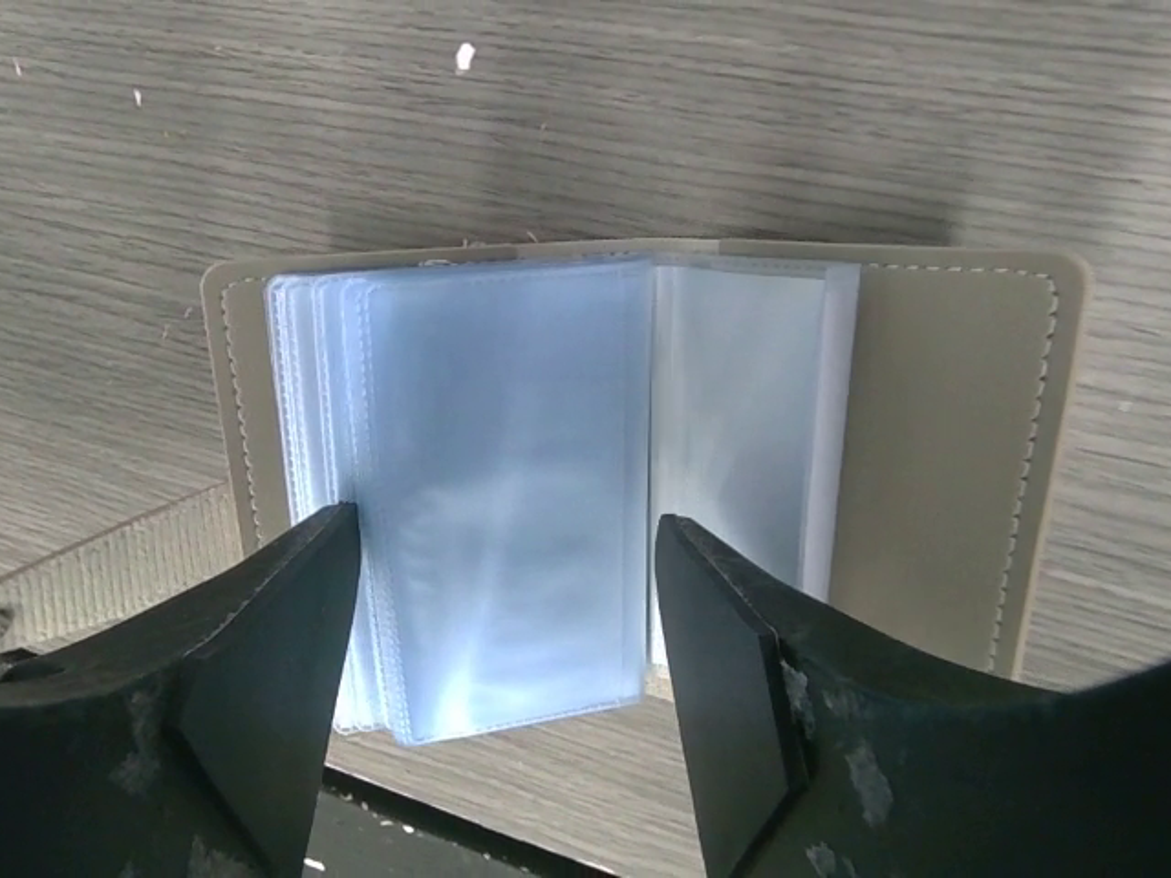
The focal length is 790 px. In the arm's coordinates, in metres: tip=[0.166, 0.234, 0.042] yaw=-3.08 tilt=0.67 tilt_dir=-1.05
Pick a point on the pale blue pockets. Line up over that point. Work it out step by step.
Pale blue pockets: pixel (505, 458)
Spot straight below the gripper: (500, 531)
Error right in the picture: about 0.000 m
Error up in the picture: about 0.014 m
Picture right, in the arm's axes = (cos(yaw), sin(yaw)) = (cos(-3.08), sin(-3.08)) = (-0.998, -0.062)
Picture up, in the arm's axes = (-sin(yaw), cos(yaw)) = (0.062, -0.998)
Move = error right * picture right + error up * picture up = 0.000 * (-0.998, -0.062) + 0.014 * (0.062, -0.998) = (0.001, -0.014) m
Target = tip + move = (0.166, 0.234) + (0.001, -0.014) = (0.167, 0.220) m
Distance to move = sqrt(0.001^2 + (-0.014)^2) = 0.014 m
Lined up already (within 0.02 m)? 0.014 < 0.02, so yes
